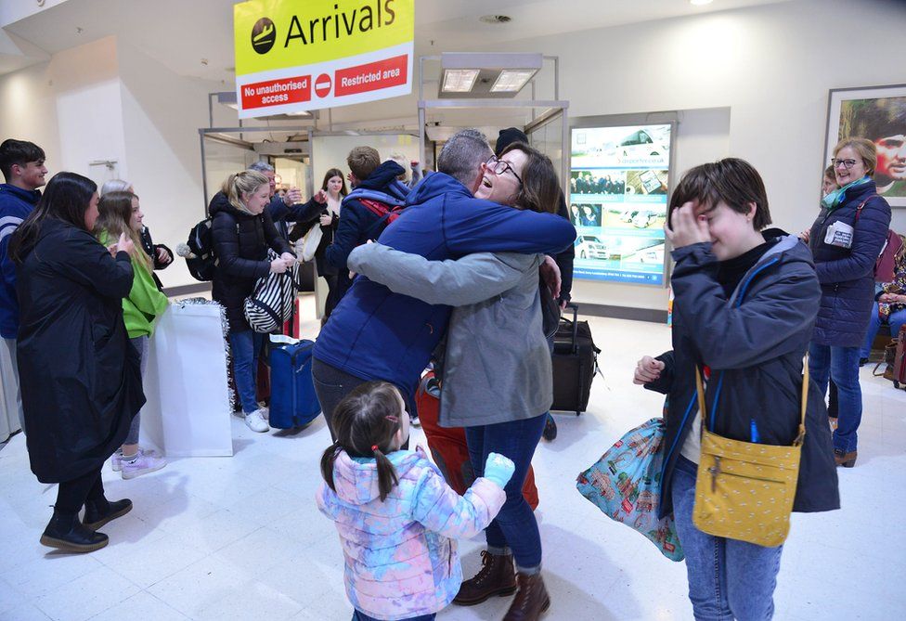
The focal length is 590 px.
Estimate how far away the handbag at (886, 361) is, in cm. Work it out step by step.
Edge pixels: (897, 339), (893, 383)
Physical span ~ 34.7 cm
Span in the image = sqrt((897 - 893)**2 + (383 - 339)**2) = 44 px
Depth = focal length * physical span / span in the image = 590 * 34.7 / 44 = 465.3 cm
